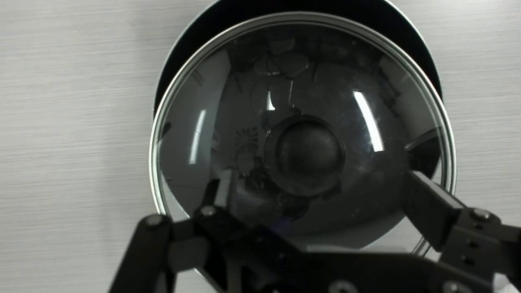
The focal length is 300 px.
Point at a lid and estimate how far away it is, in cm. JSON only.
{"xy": [299, 127], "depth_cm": 19.9}
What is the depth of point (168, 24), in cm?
33.3
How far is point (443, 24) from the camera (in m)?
0.334
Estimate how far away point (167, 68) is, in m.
0.241
